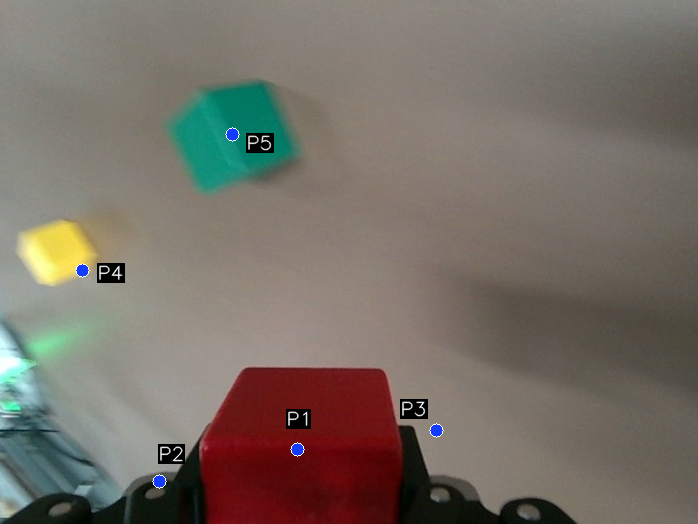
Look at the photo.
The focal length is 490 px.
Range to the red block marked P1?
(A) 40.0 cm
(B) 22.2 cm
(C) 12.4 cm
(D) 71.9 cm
(C) 12.4 cm
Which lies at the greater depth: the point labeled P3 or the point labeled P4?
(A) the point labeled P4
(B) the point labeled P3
(A) the point labeled P4
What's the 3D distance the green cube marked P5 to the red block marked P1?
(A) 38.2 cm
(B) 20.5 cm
(B) 20.5 cm
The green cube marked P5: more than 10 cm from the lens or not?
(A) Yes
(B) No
(A) Yes
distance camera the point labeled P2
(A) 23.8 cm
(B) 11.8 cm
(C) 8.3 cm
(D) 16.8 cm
(B) 11.8 cm
